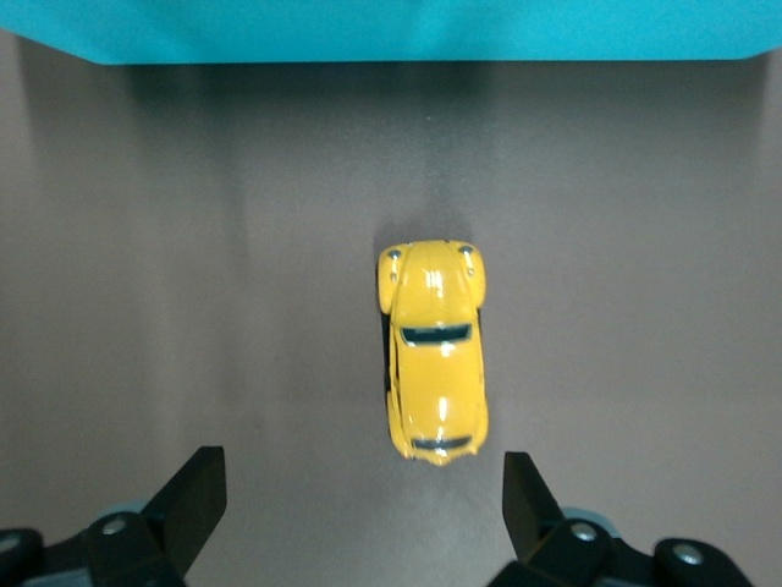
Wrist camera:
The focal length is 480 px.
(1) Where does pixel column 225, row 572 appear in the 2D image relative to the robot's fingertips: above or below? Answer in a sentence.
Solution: In the 2D image, pixel column 225, row 572 is below the robot's fingertips.
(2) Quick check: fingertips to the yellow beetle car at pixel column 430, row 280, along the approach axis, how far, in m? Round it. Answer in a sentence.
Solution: Ignoring sideways offset, the yellow beetle car at pixel column 430, row 280 is ahead of the fingertips along the gripper's axis by 0.04 metres.
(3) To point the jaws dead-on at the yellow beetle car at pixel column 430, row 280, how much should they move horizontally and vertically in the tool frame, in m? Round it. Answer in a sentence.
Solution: The sideways and vertical offset from the gripper's axis to the yellow beetle car at pixel column 430, row 280 is 0.03 metres right and 0.07 metres up.
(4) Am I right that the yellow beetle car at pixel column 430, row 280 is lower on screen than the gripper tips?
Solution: No.
